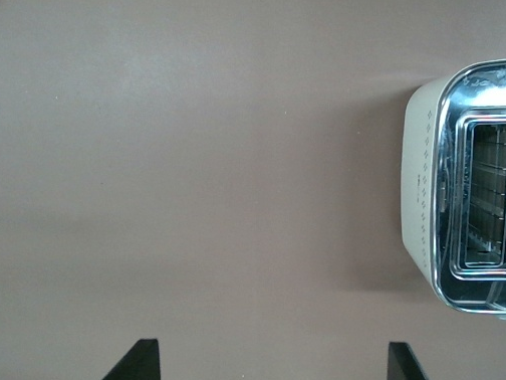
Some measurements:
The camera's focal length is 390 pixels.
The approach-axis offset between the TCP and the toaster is 0.24m.
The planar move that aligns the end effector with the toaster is 0.21m right and 0.08m up.
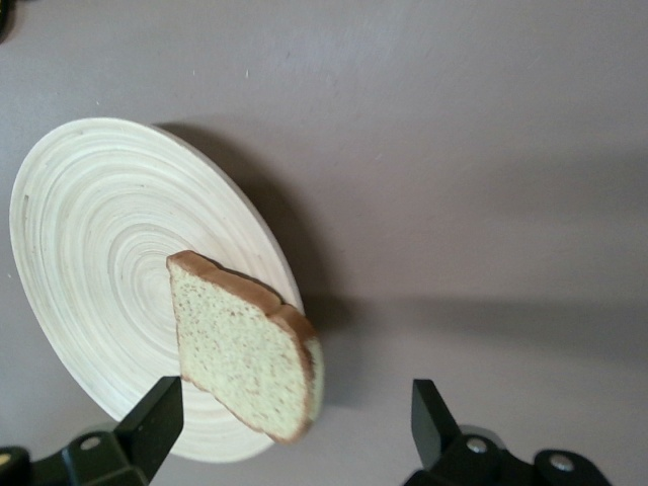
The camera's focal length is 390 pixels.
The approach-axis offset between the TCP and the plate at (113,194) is 0.16m.
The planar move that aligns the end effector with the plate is 0.16m left and 0.08m up.
